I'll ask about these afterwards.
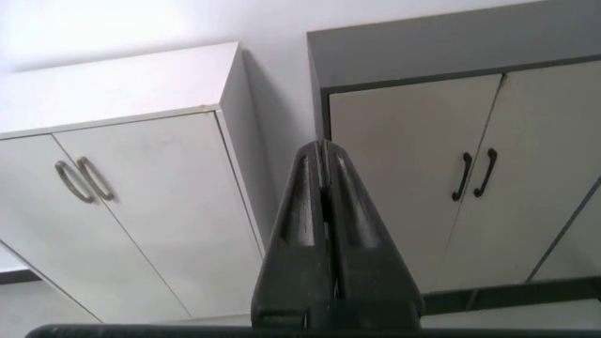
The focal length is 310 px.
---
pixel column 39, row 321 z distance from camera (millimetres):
947
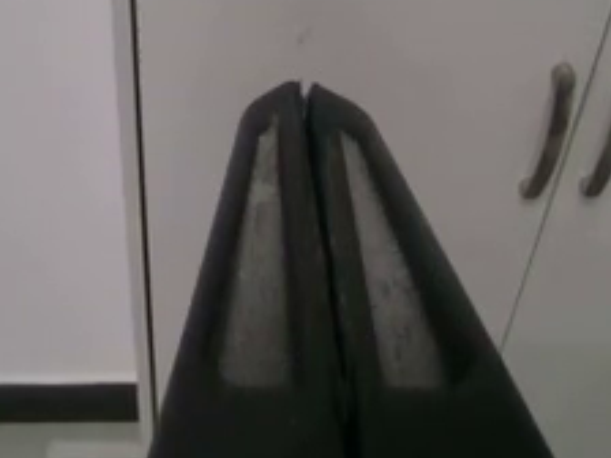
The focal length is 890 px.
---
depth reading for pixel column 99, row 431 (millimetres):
1028
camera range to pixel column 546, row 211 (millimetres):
526
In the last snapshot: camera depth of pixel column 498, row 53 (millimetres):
442
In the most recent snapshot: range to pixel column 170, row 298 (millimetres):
525
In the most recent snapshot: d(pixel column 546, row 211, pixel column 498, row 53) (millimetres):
121
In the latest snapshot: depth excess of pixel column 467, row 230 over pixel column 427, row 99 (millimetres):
73
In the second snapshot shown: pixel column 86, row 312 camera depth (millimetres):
926
